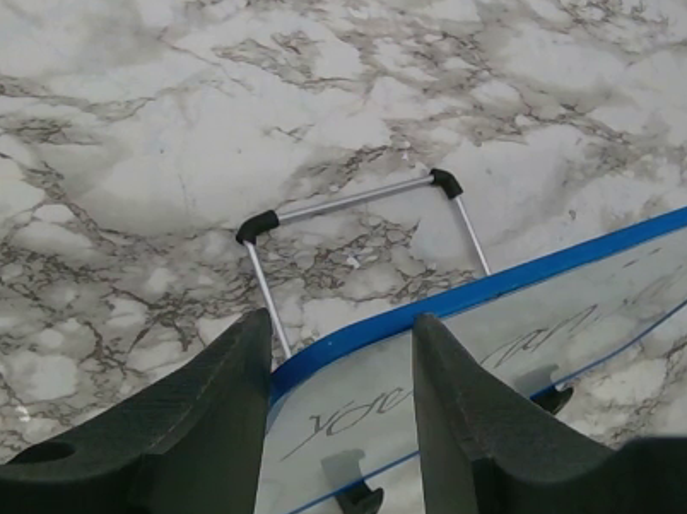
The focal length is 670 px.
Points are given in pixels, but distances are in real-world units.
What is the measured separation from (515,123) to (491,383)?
16.41 inches

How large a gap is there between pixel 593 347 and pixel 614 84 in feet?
0.96

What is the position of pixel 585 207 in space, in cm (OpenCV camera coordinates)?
(18.1, -3.7, 49.2)

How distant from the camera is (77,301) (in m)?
0.33

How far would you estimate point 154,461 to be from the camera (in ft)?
0.24

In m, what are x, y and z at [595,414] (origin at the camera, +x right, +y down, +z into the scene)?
(0.168, 0.105, 0.440)

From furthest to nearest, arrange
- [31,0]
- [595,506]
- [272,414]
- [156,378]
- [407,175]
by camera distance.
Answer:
[407,175], [31,0], [156,378], [272,414], [595,506]

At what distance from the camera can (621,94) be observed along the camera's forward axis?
54.7 cm

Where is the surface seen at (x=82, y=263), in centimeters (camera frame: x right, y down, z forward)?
(-13.0, 0.3, 33.9)

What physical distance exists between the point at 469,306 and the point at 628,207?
0.40 meters

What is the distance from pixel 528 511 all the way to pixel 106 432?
0.06 m

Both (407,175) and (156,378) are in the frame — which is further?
(407,175)

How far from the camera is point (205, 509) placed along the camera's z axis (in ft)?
0.30

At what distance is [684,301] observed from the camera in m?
0.36

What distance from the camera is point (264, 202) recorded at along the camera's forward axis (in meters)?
0.39

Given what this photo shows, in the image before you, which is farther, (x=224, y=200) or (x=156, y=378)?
(x=224, y=200)

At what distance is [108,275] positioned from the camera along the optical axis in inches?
13.48

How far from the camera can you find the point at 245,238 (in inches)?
14.68

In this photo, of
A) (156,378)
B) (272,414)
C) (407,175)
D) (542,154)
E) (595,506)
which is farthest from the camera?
(542,154)

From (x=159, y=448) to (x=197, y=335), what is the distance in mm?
279

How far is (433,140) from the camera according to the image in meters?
0.45

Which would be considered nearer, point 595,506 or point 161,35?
point 595,506

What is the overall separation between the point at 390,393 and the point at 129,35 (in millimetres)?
283
